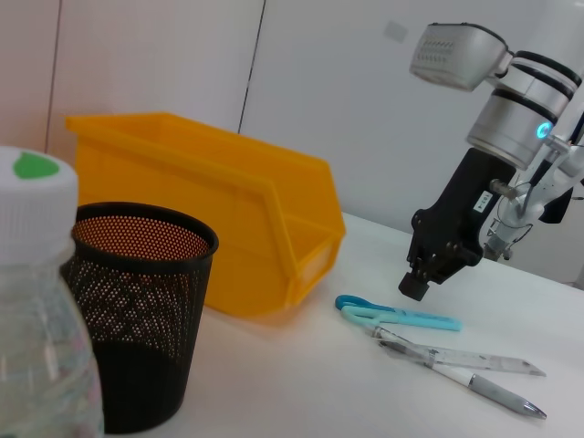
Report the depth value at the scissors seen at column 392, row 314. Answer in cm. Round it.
51cm
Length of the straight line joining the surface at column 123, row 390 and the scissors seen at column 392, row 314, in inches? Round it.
11in
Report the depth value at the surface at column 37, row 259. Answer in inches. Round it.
5in
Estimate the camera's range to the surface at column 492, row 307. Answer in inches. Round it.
24in
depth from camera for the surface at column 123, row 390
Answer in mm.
296mm
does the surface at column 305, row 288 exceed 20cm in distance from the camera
Yes
